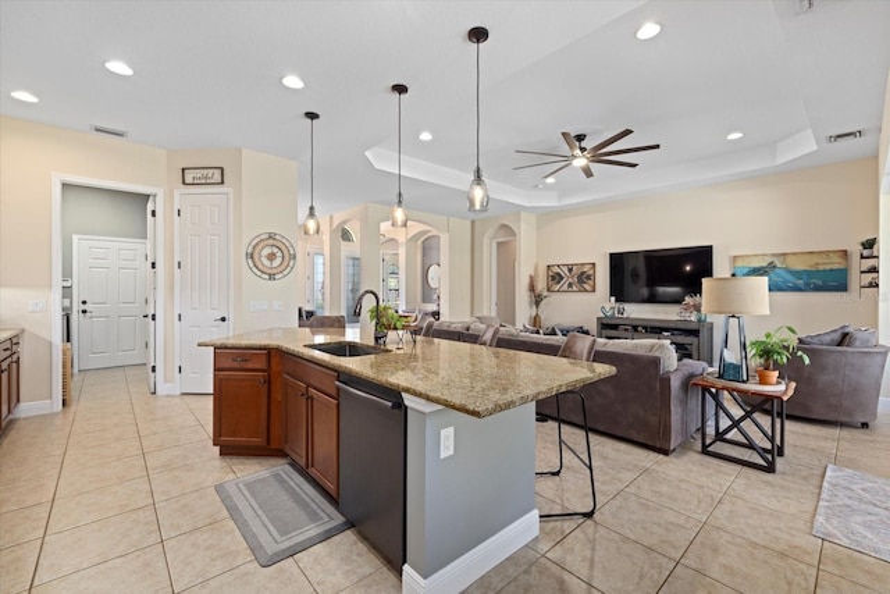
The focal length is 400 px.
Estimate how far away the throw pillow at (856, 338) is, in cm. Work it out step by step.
Edge pixels: (842, 339), (877, 339)
Real span: about 32.3 cm
Span in pixels = 877 - 842 = 35 px
Depth = focal length * real span / span in pixels = 400 * 32.3 / 35 = 369.1 cm
